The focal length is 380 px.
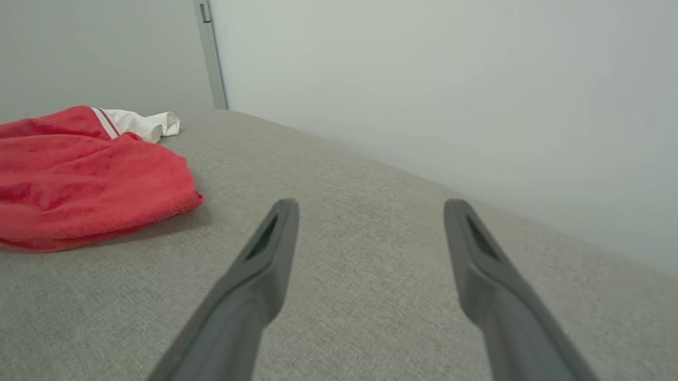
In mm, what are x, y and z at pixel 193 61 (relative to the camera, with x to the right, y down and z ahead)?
(-307, -273, 808)

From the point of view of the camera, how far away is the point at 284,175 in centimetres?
40.3

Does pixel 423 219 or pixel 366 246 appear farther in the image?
pixel 423 219

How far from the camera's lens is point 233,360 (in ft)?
0.224

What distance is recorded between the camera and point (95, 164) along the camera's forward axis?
1.146ft

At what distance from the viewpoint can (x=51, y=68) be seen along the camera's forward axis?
2.106ft

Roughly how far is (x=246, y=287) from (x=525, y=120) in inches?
18.68

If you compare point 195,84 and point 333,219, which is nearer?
point 333,219

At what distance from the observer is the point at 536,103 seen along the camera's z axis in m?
0.446

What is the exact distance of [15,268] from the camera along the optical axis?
287 mm

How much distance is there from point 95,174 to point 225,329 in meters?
0.340

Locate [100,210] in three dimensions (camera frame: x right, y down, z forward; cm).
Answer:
(-18.9, 1.6, 30.6)

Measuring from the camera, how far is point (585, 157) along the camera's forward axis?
0.430 m

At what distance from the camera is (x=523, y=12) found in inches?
16.46

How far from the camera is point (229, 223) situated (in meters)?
0.326

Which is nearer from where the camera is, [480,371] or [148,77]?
[480,371]

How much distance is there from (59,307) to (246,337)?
25.0 centimetres

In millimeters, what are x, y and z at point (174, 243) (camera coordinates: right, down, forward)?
(-129, 42, 304)

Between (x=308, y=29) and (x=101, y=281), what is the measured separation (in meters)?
0.520

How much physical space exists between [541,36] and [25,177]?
1.757ft

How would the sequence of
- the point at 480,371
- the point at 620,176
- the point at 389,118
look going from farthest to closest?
the point at 389,118 → the point at 620,176 → the point at 480,371

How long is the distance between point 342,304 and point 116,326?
0.142 m

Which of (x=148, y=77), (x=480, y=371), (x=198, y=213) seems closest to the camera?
(x=480, y=371)
